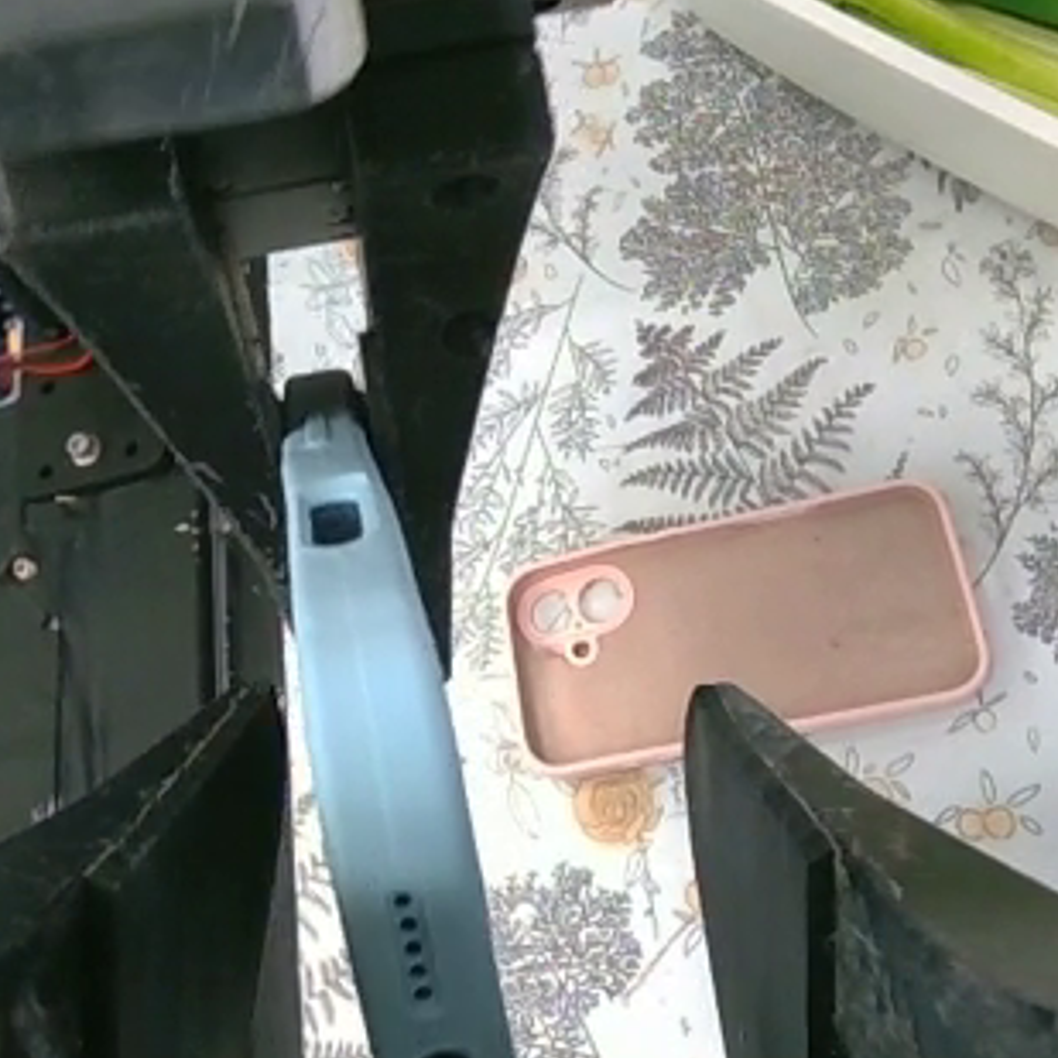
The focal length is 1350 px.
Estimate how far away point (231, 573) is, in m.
0.520
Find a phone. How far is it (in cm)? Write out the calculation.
Location: (830, 604)
Edge pixels: (516, 673), (969, 582)
Span in the image = sqrt((969 - 516)^2 + (673 - 582)^2) = 462 px
Real span ≈ 15.1 cm
Depth = focal length * real span / span in the image = 1350 * 15.1 / 462 = 44.1 cm
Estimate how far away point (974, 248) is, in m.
0.469
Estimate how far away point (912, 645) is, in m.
0.424
